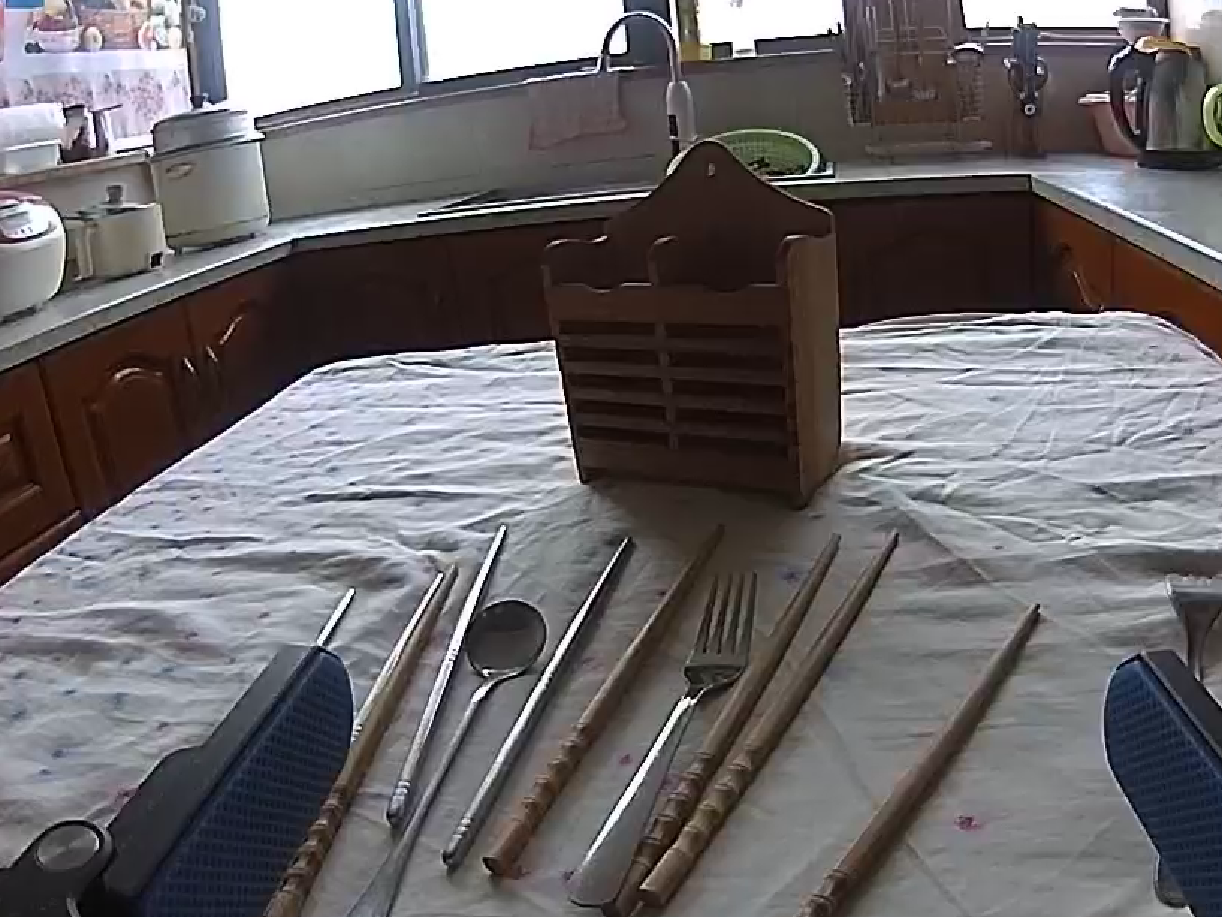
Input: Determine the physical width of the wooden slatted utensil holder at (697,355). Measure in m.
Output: 0.161 m
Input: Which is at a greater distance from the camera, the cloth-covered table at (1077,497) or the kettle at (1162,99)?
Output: the kettle
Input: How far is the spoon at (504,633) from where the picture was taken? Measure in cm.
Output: 35.4 cm
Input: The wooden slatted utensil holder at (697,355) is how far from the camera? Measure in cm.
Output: 48.2 cm
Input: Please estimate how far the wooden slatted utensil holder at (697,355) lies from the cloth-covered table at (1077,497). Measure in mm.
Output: 212 mm
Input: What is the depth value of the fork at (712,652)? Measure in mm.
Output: 355 mm
